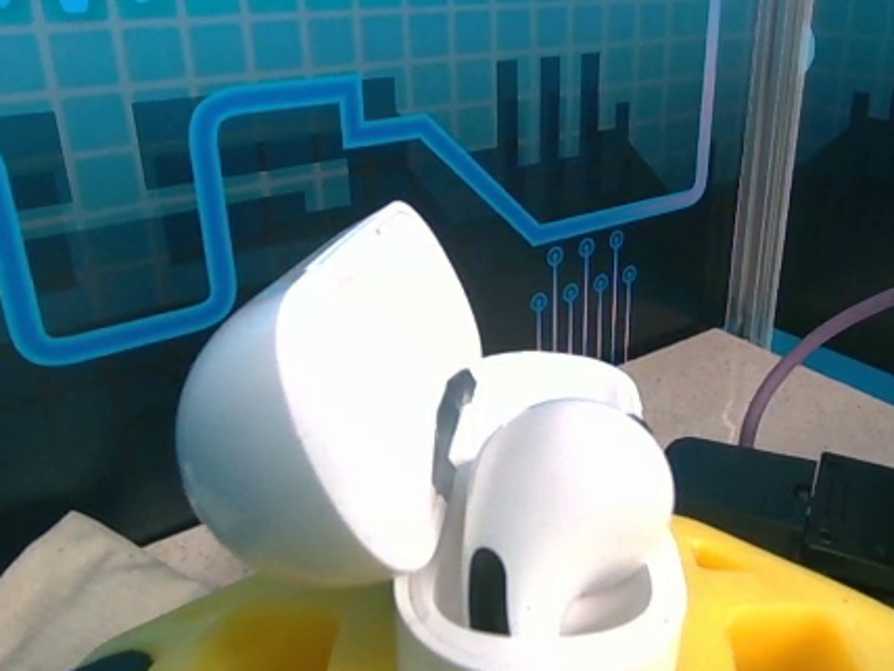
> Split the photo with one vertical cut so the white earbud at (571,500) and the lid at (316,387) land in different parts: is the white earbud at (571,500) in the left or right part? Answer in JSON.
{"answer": "right"}
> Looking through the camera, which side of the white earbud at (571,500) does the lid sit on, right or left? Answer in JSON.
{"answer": "left"}
